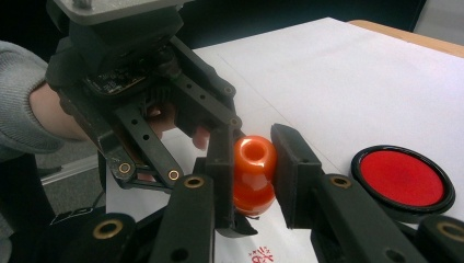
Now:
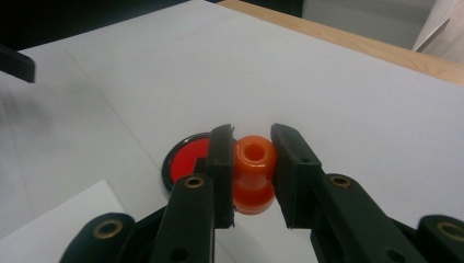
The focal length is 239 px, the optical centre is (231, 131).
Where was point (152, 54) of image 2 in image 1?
[298, 65]
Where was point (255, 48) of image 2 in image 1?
[409, 70]
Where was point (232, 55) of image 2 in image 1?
[383, 74]
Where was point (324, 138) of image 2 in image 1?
out of view
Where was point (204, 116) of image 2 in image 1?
[370, 129]
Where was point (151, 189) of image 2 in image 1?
hidden
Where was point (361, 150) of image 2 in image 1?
out of view
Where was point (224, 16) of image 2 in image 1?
[363, 36]
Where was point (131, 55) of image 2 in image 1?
[278, 64]
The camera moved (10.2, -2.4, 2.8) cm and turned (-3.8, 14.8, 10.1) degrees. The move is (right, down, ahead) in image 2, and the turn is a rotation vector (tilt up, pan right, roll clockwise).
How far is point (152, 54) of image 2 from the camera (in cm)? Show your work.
Same point in image 1: (298, 65)
Lens distortion: small
Without the rotation = (298, 65) rotated by (3.8, -14.8, -10.1) degrees = (222, 45)
Disparity in x = 222 − 152 = 70 px
Pixels from centre = 222 − 231 = -9 px
Depth = (focal length × move right − pixels from centre × move ahead) / disparity = (239 × 10.2 − (-9) × 2.8) / 70 = (2437.8 − (-25.2)) / 70 = 2463 / 70 = 35.2 cm
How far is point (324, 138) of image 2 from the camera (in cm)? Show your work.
Same point in image 1: out of view, so can't triangulate
Depth by eye ≈ 21.4 cm
